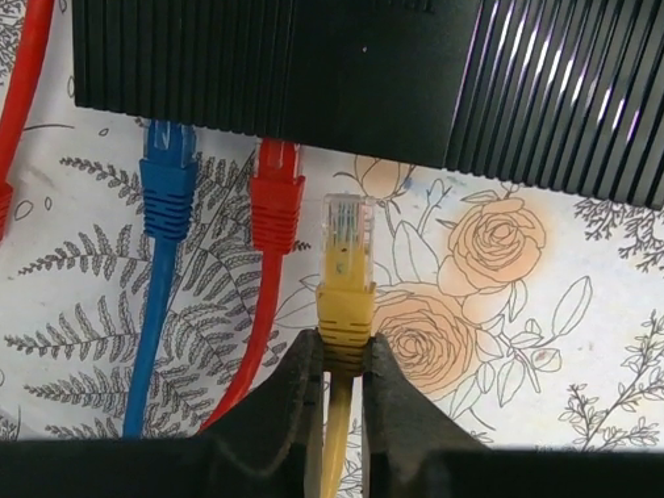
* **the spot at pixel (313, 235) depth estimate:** 17 cm
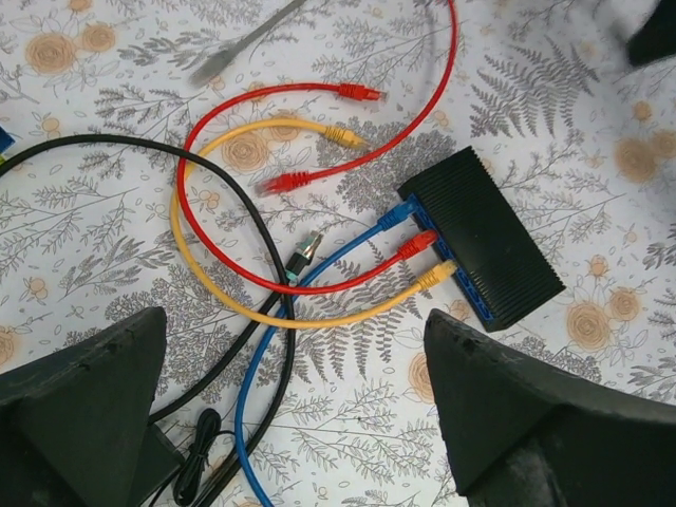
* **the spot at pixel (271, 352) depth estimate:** 34 cm
